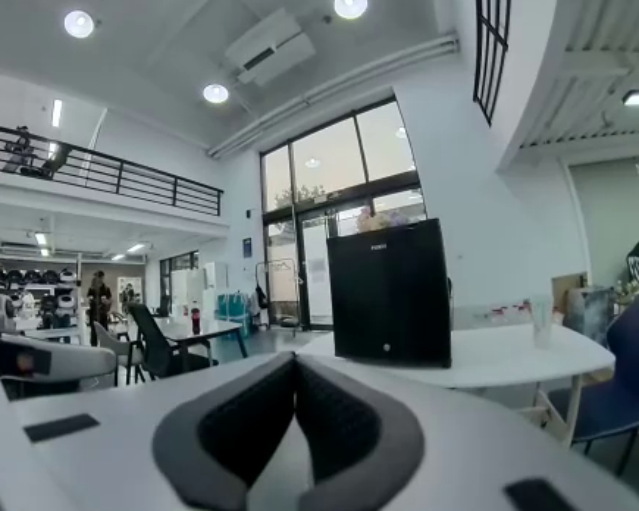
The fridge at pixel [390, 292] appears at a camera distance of 0.737 m.
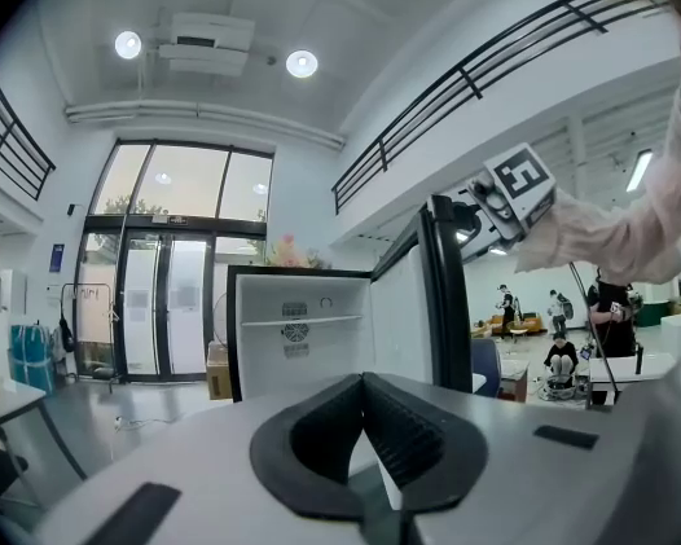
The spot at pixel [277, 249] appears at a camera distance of 0.548 m.
